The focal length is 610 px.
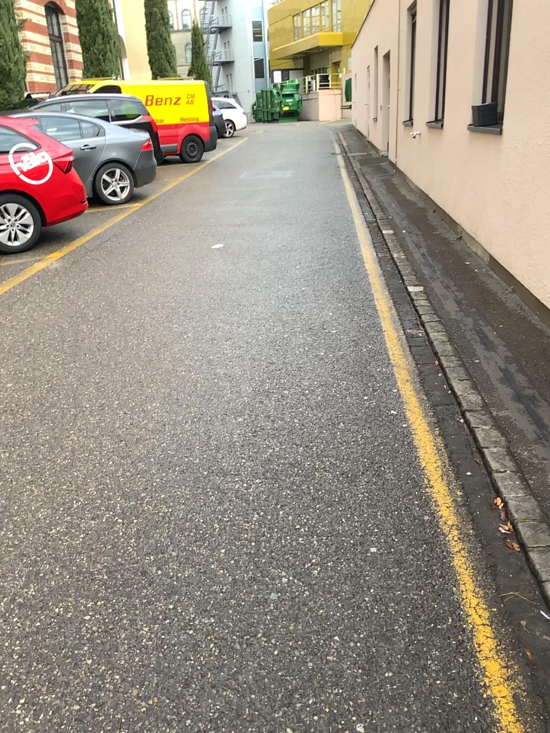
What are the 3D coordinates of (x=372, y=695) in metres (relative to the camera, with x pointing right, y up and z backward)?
(0.27, -0.92, -1.67)

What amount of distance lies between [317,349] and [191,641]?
7.60 feet

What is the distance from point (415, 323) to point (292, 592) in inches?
106

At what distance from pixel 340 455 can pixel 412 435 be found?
39 cm

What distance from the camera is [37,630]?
1.88 m

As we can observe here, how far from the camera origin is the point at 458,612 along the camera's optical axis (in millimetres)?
1911

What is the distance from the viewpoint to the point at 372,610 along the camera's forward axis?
193 centimetres

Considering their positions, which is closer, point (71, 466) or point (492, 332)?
point (71, 466)

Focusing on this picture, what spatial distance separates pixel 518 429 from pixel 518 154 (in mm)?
2481

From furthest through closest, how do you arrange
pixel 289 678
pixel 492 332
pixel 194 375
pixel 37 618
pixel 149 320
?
pixel 149 320 → pixel 492 332 → pixel 194 375 → pixel 37 618 → pixel 289 678

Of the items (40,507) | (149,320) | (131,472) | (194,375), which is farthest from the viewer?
(149,320)

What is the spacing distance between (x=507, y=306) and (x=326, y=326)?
1.30 metres

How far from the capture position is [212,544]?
223 centimetres

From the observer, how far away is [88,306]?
186 inches

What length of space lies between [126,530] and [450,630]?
1.20m

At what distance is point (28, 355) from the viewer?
154 inches

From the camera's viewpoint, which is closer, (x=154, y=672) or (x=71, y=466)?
(x=154, y=672)

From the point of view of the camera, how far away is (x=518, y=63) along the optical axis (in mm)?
4254

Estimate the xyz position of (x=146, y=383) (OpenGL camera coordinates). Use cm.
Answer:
(-73, -14, -347)

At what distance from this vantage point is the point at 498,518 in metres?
2.33

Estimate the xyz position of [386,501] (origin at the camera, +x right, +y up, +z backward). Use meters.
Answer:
(0.45, -0.57, -2.45)

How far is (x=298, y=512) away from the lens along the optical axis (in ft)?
7.86

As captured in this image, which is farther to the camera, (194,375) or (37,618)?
(194,375)
